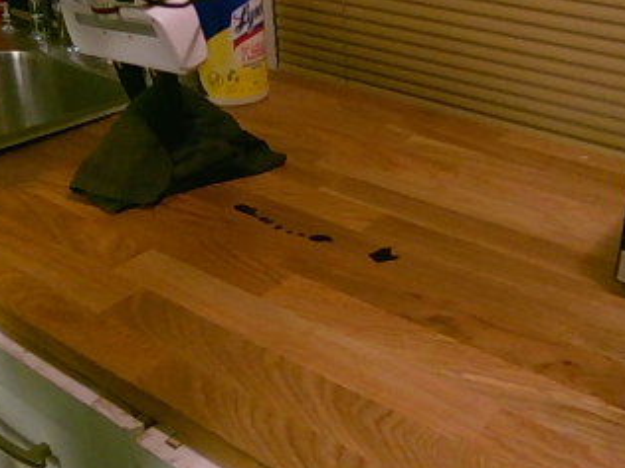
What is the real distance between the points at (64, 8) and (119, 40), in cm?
9.0
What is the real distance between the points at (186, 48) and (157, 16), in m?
0.043
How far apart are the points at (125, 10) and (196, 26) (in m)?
0.071
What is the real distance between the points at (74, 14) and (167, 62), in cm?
14.9
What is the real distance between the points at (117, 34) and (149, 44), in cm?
5.2
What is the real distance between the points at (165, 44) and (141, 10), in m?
0.039
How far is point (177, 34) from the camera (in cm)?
78.4
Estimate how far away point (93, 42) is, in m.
0.878
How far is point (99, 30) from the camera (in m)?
0.856
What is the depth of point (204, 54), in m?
0.815
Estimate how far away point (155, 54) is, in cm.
81.7
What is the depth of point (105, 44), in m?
0.865
